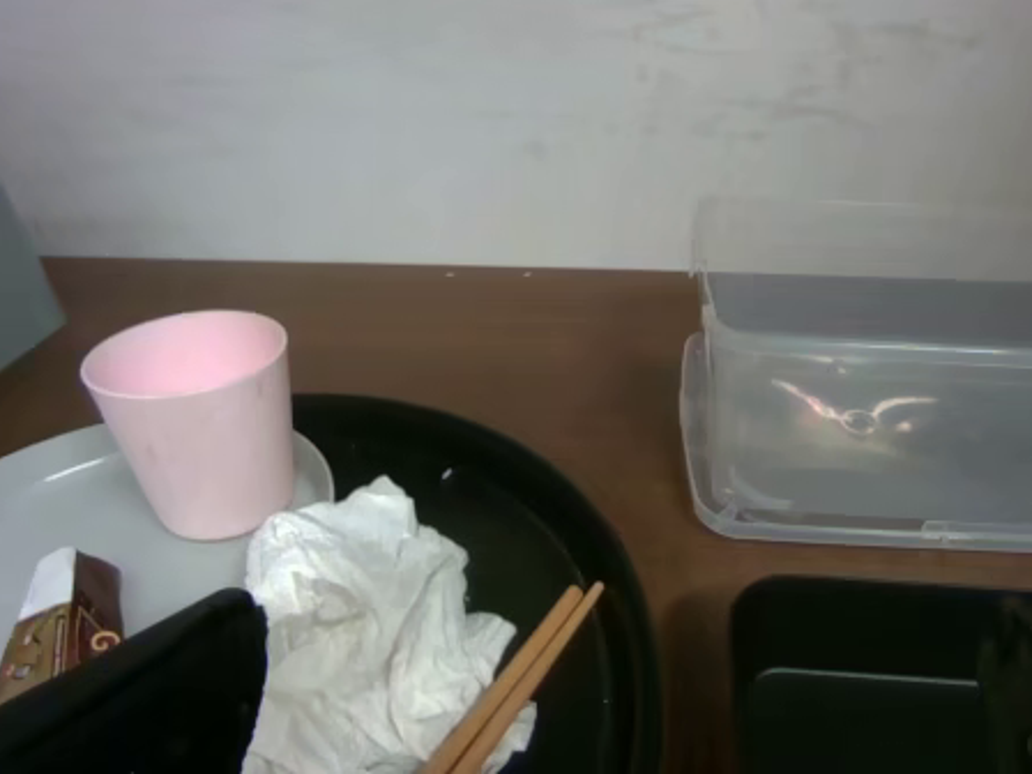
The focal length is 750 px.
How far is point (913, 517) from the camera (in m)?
0.348
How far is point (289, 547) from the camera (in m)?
0.277
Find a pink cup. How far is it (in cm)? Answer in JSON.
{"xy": [217, 475], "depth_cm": 30.9}
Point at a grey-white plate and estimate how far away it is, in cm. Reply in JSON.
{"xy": [54, 498], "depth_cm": 35.3}
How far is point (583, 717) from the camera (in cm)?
26.2
